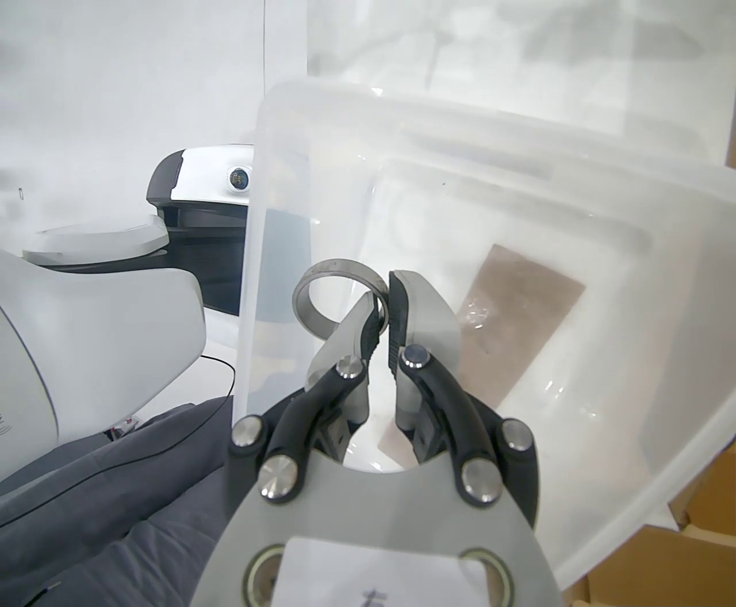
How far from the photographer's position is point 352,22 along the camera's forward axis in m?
0.177

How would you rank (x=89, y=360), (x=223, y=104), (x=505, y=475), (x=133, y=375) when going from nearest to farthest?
(x=505, y=475) < (x=89, y=360) < (x=133, y=375) < (x=223, y=104)

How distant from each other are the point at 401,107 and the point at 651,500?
1.067 feet

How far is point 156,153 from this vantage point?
4.280ft

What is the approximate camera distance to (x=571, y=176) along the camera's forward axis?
154 millimetres

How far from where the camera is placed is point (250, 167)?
0.632m

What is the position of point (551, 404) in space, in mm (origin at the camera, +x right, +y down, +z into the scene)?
(125, 80, 190)

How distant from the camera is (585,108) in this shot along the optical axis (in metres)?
0.144

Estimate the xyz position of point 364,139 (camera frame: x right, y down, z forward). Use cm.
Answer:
(-0.7, -11.0, 19.8)

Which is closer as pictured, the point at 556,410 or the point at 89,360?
the point at 556,410

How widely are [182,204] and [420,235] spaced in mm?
851

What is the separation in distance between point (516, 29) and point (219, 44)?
1410 millimetres

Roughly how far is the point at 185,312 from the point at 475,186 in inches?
15.08

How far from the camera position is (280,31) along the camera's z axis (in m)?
0.931

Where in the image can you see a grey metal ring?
[321,286]

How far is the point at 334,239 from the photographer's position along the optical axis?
23.1 centimetres

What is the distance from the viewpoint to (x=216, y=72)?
1.065m

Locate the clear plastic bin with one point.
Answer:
(576,241)

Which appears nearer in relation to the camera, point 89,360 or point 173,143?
point 89,360

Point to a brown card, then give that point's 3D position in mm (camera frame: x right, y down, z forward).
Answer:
(518, 323), at (99, 22, 187)
